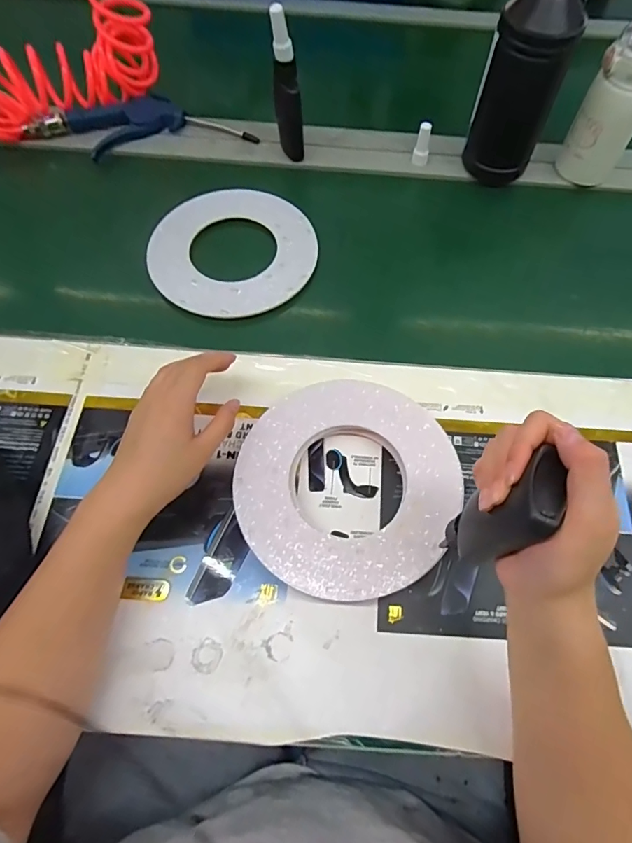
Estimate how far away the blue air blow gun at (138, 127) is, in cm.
61.9
